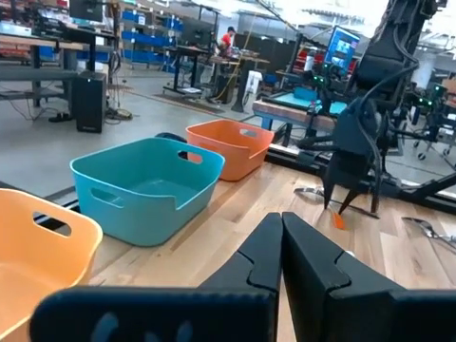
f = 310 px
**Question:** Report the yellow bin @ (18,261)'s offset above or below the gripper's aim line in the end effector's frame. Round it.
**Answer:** 13cm down

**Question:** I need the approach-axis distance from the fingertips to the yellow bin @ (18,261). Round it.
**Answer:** 15cm

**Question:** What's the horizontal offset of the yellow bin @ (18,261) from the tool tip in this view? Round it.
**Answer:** 24cm left

